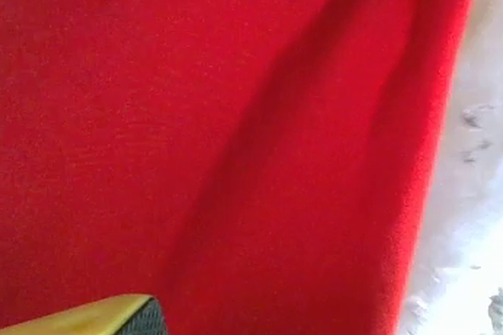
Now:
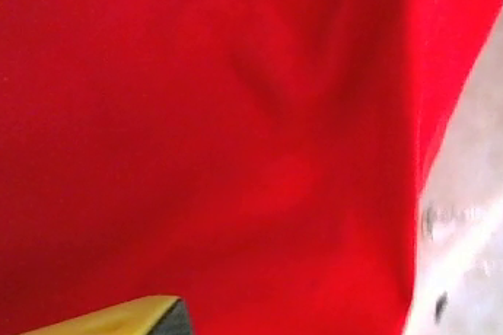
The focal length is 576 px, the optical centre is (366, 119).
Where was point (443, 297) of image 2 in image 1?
out of view
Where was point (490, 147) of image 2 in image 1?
out of view
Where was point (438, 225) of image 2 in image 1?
out of view
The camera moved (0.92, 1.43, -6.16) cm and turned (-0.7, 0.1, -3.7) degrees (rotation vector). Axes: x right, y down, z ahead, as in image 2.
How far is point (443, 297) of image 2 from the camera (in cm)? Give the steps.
Same point in image 1: out of view, so can't triangulate
Depth ≈ 22.1 cm
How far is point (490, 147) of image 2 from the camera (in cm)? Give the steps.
Same point in image 1: out of view, so can't triangulate
Depth ≈ 23.6 cm
